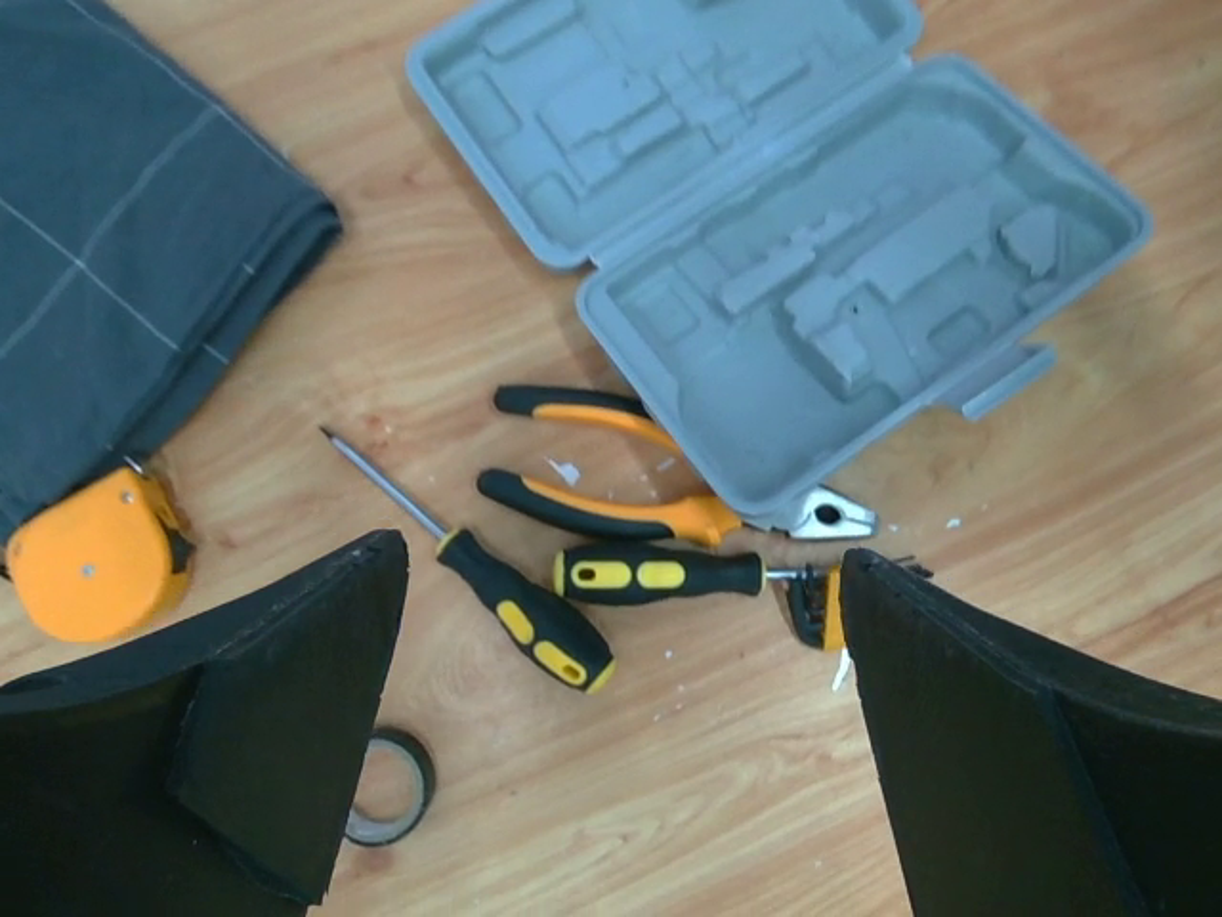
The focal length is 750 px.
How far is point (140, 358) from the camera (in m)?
0.290
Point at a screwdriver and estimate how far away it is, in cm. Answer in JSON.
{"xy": [600, 574], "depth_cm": 28.5}
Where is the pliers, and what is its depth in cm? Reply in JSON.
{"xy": [701, 520], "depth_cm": 29.4}
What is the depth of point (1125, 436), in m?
0.324
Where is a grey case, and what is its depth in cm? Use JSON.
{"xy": [829, 230], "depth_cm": 30.6}
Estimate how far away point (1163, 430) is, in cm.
32.4
